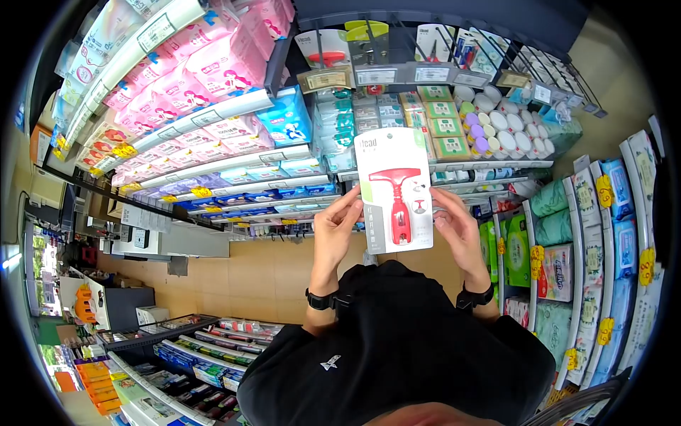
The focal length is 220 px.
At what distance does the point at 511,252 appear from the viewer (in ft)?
3.122

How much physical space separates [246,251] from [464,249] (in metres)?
1.731

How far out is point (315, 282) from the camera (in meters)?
0.386

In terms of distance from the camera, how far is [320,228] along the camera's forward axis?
1.215 feet

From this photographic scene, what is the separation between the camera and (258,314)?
1.603 metres

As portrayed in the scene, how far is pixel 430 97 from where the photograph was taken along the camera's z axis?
2.031ft

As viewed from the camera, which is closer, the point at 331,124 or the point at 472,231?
the point at 472,231

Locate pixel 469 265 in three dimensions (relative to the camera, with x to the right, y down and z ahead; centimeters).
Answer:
(22.2, 8.8, 31.0)

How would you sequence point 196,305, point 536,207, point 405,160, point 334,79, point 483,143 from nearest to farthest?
point 334,79, point 405,160, point 483,143, point 536,207, point 196,305

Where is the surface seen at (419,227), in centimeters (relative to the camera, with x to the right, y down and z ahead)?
(15.2, 2.9, 38.0)

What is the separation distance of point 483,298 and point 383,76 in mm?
438

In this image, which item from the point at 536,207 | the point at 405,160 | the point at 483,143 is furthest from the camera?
the point at 536,207

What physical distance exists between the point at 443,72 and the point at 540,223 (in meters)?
0.952

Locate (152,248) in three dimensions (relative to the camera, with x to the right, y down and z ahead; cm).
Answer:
(-118.8, 23.2, 103.1)

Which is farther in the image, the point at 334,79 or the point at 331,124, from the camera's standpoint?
the point at 331,124

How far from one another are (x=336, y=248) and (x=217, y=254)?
1874mm

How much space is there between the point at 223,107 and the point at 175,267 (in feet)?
7.855

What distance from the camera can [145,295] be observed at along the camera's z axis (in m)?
1.679

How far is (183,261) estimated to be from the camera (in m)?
1.868

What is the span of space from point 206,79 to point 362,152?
283 millimetres

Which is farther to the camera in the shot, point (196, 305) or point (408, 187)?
point (196, 305)

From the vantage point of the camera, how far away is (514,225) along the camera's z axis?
0.928 metres

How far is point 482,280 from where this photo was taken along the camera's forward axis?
320 mm
